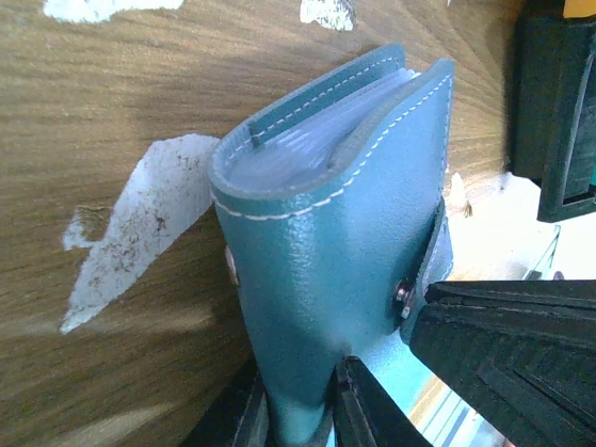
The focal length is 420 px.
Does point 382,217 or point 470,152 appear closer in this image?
point 382,217

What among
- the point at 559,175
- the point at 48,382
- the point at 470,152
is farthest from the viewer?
the point at 559,175

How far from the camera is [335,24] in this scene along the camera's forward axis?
0.090 m

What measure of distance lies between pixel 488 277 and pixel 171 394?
26.7cm

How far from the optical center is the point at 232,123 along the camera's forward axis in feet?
0.242

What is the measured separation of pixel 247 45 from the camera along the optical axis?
0.073 m

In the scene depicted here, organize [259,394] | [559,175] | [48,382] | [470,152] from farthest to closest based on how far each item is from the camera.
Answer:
[559,175]
[470,152]
[259,394]
[48,382]

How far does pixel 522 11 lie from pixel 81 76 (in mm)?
216

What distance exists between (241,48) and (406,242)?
5.6cm

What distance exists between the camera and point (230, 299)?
83 millimetres

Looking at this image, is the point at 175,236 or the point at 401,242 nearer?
the point at 175,236

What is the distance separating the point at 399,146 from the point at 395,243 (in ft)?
0.078

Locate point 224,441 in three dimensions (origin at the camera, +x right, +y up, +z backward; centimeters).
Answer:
(-1.1, -3.1, -5.9)

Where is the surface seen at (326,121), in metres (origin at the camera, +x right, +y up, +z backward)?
(0.005, 0.019, -0.079)

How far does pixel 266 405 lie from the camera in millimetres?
80

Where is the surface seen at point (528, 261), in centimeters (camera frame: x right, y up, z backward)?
(24.7, -4.1, -44.4)

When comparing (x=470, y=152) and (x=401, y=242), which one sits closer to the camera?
(x=401, y=242)

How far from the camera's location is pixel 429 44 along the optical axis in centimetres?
12.9

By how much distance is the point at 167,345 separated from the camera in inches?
2.88

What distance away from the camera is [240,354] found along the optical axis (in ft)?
0.294

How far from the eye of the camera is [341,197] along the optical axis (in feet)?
0.200

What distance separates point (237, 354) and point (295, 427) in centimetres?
1.9

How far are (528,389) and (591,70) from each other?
15.4cm
